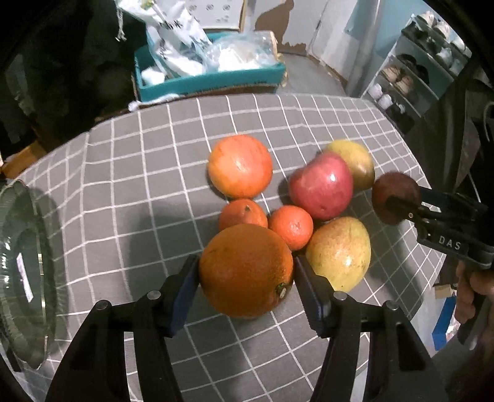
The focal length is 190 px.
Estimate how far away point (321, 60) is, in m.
1.23
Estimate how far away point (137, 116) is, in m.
0.20
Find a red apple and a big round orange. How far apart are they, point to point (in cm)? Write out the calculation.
Red apple: at (321, 187), depth ≈ 16.6 cm
Big round orange: at (239, 164), depth ≈ 16.5 cm
Gap across the image ≈ 7.9 cm
Depth gap = 16.6 - 16.5 = 0.1 cm
Straight-line distance = sqrt(gap across the image^2 + depth gap^2) = sqrt(7.9^2 + 0.1^2) = 7.9 cm
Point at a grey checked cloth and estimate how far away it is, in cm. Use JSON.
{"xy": [127, 201], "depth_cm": 17.1}
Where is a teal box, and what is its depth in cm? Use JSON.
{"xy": [270, 76], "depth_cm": 38.0}
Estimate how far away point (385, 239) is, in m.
0.22
